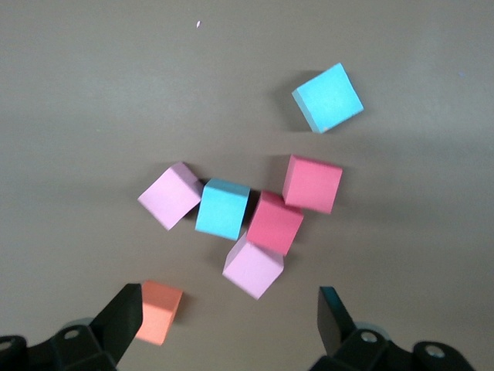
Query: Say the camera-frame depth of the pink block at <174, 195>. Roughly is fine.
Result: Roughly 39 cm.
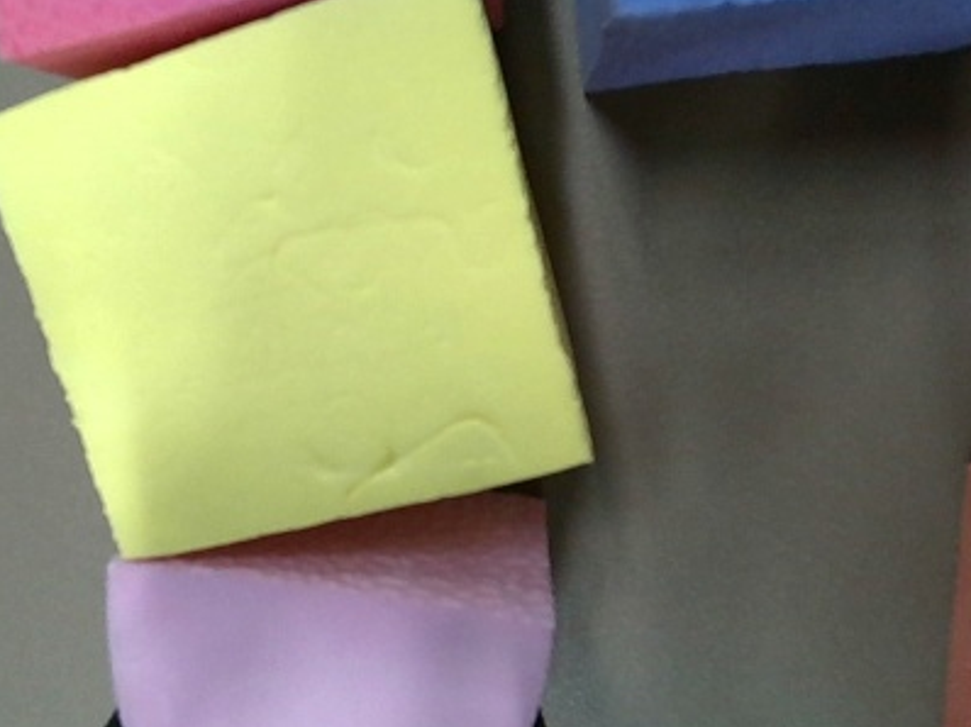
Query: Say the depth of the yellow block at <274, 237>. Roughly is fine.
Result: Roughly 11 cm.
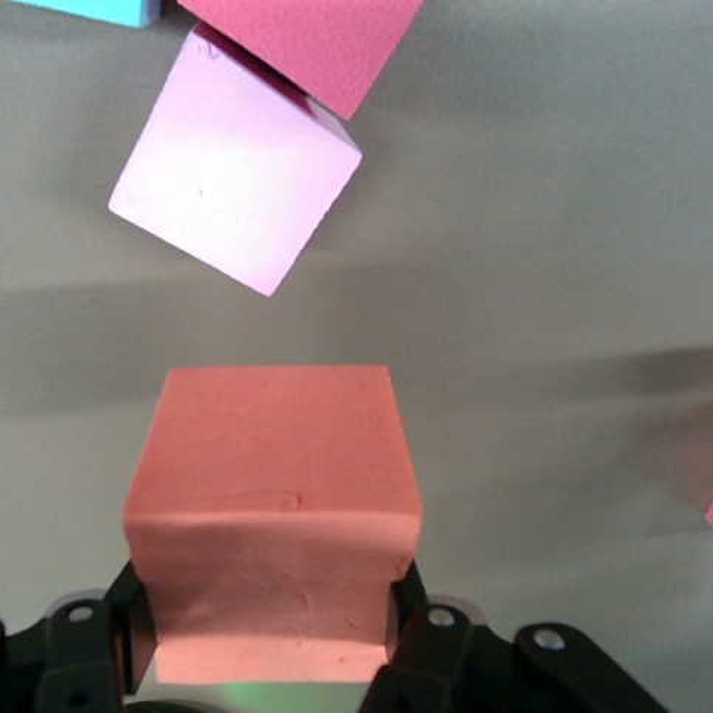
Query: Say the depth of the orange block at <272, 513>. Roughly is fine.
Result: Roughly 12 cm.
